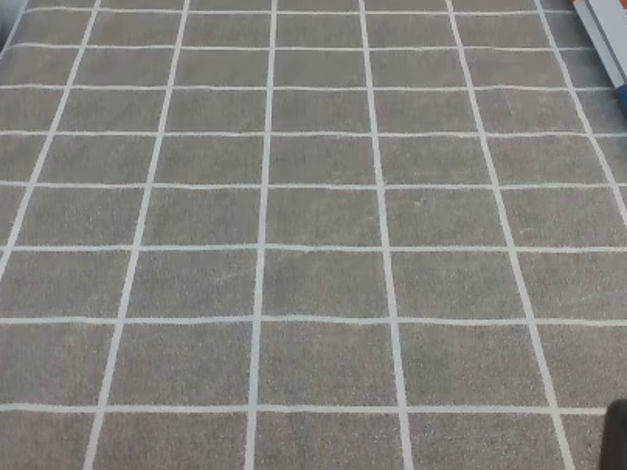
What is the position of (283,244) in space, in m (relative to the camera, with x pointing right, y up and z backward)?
(-0.012, -0.004, -0.372)

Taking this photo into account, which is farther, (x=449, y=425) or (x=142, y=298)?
(x=142, y=298)

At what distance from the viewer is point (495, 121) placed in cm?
43.9

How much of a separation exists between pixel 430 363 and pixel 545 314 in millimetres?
51

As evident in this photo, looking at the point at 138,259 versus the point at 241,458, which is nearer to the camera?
the point at 241,458

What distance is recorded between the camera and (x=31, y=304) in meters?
0.346

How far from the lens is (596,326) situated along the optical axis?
341 mm

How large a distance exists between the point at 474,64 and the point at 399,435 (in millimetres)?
238

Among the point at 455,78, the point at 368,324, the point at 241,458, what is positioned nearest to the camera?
the point at 241,458

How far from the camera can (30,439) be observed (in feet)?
0.984

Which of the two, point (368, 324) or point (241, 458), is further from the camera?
point (368, 324)

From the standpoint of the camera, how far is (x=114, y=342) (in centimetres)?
33.2

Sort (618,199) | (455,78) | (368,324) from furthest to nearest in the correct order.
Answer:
(455,78) → (618,199) → (368,324)

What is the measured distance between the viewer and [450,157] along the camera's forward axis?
417 millimetres

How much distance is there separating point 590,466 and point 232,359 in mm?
122

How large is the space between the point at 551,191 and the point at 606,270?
0.166 feet

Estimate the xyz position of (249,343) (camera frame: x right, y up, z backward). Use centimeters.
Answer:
(-2.3, -3.9, -33.2)

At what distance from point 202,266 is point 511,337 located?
0.119 meters

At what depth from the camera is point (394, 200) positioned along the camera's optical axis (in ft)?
1.293

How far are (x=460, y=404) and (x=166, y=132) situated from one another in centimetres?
19.5

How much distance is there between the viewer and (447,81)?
18.32 inches

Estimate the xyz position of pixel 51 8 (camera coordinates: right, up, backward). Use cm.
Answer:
(-14.5, 12.6, -52.0)

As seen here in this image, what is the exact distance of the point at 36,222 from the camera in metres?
0.381
